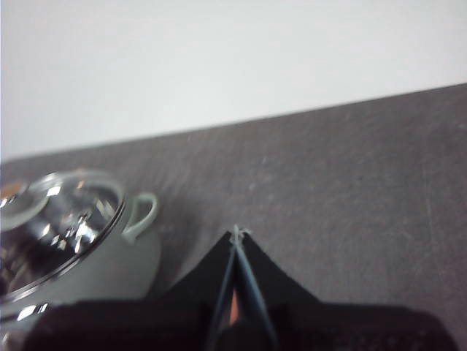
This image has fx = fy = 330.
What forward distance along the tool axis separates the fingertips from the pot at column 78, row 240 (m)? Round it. 0.32 meters
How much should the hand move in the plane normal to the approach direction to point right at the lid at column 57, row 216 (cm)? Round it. 26 centimeters left, then 16 centimeters down
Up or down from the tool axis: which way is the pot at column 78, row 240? down
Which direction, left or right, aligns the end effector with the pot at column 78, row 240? left
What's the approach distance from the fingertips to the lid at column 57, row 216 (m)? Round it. 0.32 meters
